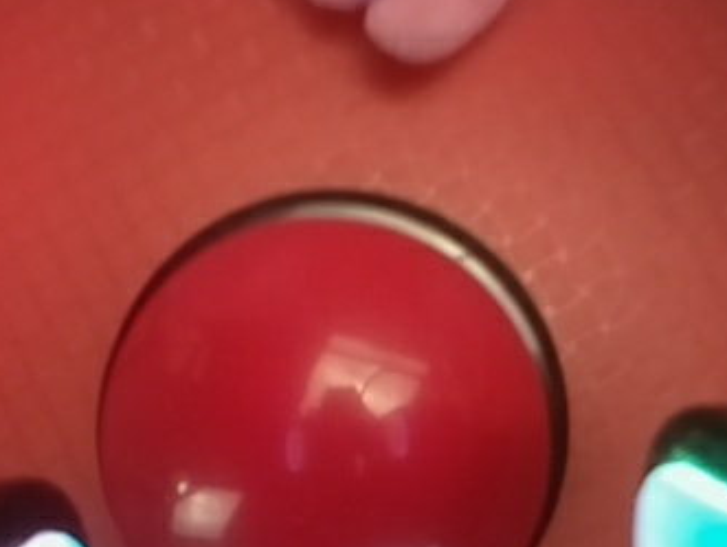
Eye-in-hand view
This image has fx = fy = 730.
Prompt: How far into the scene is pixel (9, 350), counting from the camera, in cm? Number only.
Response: 14.8

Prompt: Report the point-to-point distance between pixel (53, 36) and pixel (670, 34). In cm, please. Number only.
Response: 13.2

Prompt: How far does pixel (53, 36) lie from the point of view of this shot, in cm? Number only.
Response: 15.4

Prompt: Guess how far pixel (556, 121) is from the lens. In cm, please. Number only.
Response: 14.9

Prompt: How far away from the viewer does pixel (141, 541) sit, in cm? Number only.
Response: 11.8

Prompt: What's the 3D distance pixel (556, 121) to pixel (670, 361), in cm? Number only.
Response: 5.4

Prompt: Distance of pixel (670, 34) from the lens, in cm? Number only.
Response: 15.0

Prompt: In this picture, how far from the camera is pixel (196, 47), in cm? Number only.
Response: 15.3

